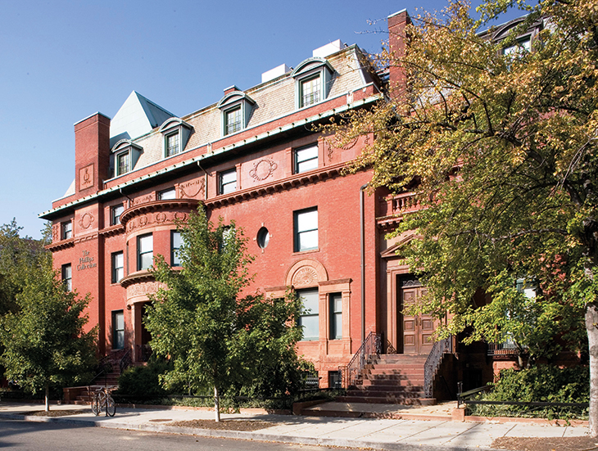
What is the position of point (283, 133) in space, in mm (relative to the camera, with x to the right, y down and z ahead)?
(-653, -3990, 23844)

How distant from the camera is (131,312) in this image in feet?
92.6

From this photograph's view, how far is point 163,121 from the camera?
1460 inches

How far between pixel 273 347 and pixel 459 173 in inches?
261

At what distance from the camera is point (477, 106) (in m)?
12.2

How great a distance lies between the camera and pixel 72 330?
2255cm

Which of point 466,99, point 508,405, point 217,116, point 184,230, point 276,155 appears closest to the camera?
point 466,99

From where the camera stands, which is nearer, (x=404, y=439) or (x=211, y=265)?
(x=404, y=439)

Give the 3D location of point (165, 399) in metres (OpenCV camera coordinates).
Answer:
(-5.13, 6.65, 21.17)

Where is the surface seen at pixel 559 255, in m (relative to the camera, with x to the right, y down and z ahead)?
(6.58, 0.77, 14.00)

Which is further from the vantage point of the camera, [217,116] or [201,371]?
[217,116]

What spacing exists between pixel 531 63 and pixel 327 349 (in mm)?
13781

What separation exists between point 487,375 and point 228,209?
13498 millimetres

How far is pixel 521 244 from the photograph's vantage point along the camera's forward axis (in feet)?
41.9

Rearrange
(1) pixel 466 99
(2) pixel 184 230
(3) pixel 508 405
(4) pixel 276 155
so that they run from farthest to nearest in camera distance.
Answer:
(4) pixel 276 155
(2) pixel 184 230
(3) pixel 508 405
(1) pixel 466 99

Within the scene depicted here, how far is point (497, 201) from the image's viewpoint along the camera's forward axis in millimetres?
12523

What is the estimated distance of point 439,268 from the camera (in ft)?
45.7

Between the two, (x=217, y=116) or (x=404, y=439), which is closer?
(x=404, y=439)

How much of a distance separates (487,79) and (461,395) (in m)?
7.97

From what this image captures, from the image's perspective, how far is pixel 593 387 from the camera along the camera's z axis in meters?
11.0

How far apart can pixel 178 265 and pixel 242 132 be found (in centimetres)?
716

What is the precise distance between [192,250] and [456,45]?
30.2 feet

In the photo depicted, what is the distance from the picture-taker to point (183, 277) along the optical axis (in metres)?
16.0
